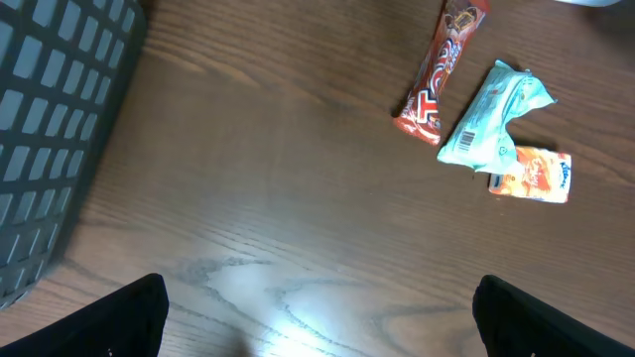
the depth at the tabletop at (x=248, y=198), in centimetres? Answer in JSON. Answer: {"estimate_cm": 35.7}
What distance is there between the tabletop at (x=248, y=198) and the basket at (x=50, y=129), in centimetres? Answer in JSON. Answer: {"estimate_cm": 18.1}
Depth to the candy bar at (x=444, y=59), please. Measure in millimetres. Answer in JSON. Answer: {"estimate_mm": 337}
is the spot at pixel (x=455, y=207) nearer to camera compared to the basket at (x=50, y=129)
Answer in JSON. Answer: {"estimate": false}
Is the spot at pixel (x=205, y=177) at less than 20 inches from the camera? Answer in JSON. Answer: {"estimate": true}
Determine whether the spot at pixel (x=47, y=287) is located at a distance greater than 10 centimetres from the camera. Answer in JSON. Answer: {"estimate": true}
